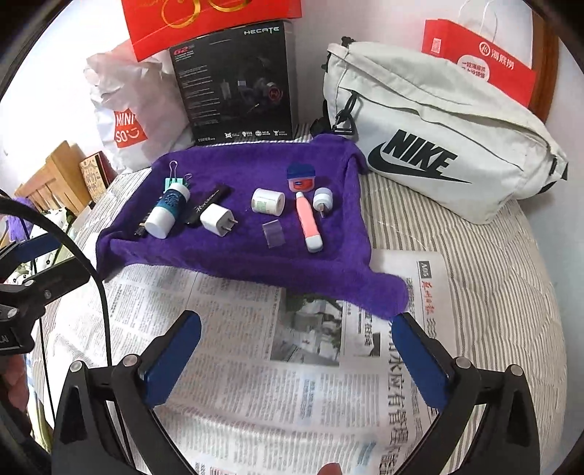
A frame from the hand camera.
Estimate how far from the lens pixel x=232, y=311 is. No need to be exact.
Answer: The camera is 21 centimeters from pixel x=232, y=311.
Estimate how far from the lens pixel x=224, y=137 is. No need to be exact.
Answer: The camera is 40 centimeters from pixel x=224, y=137.
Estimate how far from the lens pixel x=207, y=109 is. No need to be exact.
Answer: The camera is 34 centimeters from pixel x=207, y=109.
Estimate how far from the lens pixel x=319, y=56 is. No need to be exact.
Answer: The camera is 31 centimeters from pixel x=319, y=56.
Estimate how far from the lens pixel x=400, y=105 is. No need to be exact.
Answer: The camera is 22 centimeters from pixel x=400, y=105.
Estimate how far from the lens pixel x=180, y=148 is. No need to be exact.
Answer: The camera is 40 centimeters from pixel x=180, y=148.
